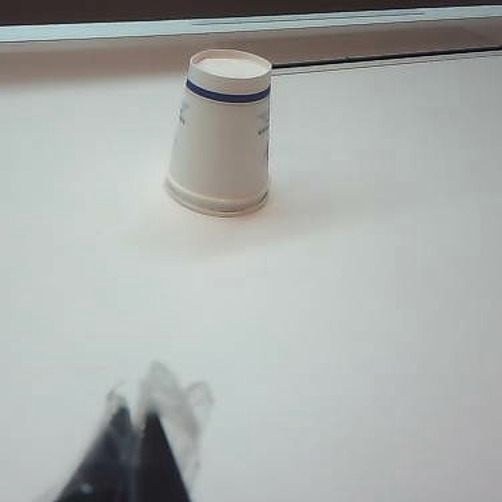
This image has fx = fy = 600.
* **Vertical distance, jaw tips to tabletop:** 14.7 centimetres.
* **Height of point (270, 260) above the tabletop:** 0.0 centimetres.
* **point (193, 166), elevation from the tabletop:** 2.9 centimetres.
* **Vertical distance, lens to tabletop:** 22.9 centimetres.
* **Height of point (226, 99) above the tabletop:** 8.2 centimetres.
